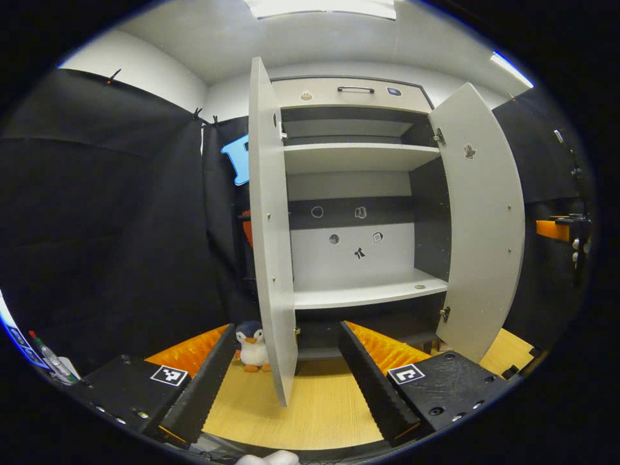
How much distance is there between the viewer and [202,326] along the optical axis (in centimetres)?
97.1

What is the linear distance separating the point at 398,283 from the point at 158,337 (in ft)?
3.436

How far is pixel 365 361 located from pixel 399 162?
684mm

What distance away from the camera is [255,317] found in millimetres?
1209

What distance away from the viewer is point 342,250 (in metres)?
0.778

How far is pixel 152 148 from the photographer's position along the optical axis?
2.176 feet

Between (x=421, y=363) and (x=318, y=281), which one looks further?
(x=318, y=281)

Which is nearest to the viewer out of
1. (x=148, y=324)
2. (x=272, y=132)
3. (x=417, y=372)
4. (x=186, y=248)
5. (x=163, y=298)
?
(x=417, y=372)

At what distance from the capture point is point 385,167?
694 millimetres

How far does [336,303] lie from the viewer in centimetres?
50.9

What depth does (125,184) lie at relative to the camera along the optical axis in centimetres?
55.9

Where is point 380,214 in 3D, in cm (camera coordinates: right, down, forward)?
(26.7, -7.7, 76.4)

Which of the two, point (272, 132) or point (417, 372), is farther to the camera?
point (272, 132)

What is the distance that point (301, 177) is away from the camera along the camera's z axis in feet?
2.422

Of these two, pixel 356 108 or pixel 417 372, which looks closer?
pixel 417 372

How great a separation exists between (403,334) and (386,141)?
0.819 meters

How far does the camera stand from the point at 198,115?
93.5 cm

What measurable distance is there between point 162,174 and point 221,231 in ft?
1.660

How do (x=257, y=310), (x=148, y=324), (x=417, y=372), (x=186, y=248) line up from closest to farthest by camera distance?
(x=417, y=372)
(x=148, y=324)
(x=186, y=248)
(x=257, y=310)

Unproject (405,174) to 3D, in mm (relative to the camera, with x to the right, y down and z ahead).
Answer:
(385, -264, 746)

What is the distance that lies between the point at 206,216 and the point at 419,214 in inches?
42.49

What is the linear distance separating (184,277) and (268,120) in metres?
0.948

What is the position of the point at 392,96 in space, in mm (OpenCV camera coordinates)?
(264, -466, 465)
